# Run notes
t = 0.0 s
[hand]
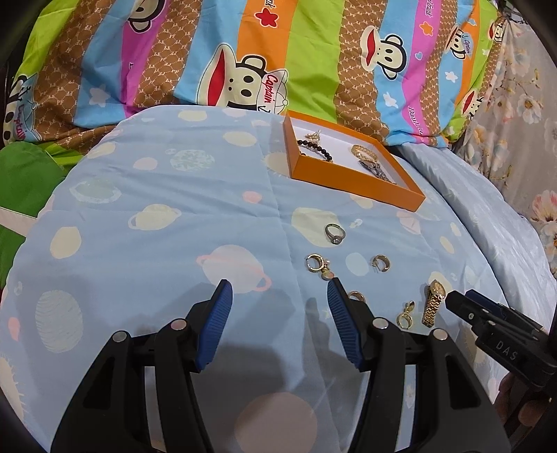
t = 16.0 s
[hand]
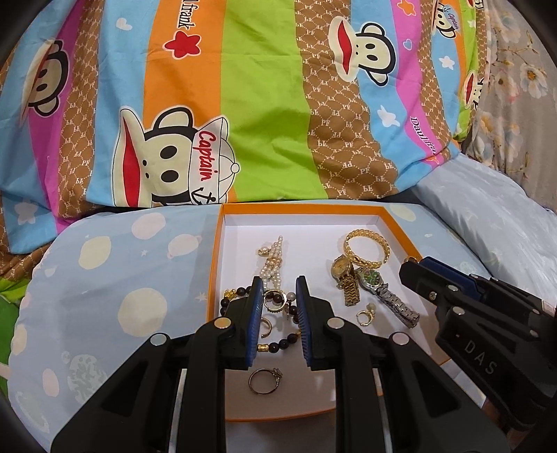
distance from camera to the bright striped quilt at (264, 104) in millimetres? 311 millimetres
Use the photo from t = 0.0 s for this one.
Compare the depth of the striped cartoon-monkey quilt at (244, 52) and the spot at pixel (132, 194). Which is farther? the striped cartoon-monkey quilt at (244, 52)
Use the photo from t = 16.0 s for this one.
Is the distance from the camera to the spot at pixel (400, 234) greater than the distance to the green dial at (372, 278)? yes
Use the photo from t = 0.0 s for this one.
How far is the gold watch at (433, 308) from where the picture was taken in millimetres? 156 millimetres
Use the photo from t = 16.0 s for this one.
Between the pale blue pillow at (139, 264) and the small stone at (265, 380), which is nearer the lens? the small stone
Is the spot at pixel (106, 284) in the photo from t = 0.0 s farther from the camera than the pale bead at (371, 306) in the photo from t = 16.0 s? no
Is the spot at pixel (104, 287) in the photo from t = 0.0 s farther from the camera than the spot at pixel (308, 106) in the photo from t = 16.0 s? no
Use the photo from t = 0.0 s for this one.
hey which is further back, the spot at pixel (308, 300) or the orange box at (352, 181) the orange box at (352, 181)
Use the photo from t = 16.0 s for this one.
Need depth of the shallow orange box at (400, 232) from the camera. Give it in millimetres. 230 millimetres
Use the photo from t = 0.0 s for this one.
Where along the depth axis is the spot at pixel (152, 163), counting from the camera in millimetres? 204 millimetres
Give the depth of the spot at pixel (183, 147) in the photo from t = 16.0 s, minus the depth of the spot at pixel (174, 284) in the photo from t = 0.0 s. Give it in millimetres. 167 millimetres
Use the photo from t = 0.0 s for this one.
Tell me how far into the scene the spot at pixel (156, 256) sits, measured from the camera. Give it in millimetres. 136 millimetres
